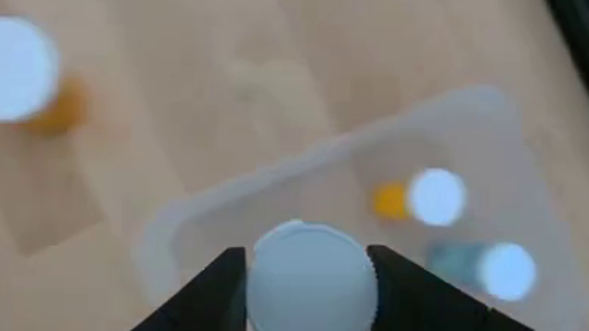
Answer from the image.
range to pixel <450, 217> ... 23.0 centimeters
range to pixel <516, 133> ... 31.0 centimeters
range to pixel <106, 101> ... 26.7 centimeters
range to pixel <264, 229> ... 27.6 centimeters
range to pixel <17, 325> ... 24.6 centimeters
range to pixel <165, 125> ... 27.1 centimeters
